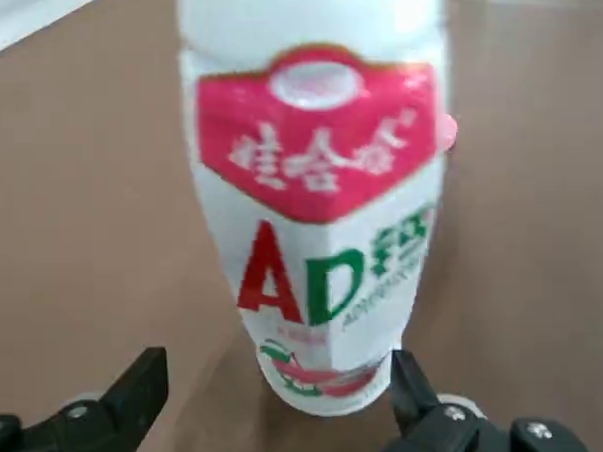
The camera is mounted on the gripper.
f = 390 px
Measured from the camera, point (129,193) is 27.6 centimetres away.
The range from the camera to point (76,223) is 26.0 centimetres.
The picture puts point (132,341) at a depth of 20.1 centimetres.
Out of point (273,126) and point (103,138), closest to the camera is point (273,126).
